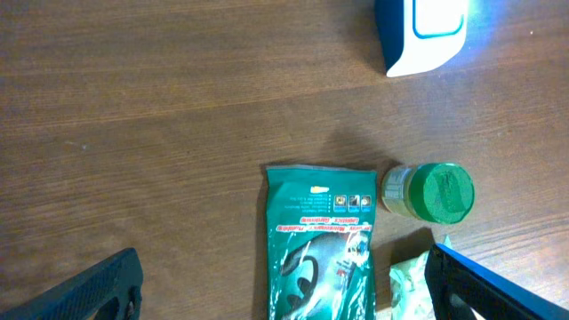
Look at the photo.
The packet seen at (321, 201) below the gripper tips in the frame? No.
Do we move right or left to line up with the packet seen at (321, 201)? Right.
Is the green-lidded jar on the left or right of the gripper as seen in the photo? Right.
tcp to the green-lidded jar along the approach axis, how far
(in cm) 18.5 cm.
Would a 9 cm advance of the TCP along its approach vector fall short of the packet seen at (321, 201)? Yes.
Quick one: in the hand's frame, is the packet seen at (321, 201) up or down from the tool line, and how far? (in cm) 12.1 cm down.
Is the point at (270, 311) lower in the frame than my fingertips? Yes.
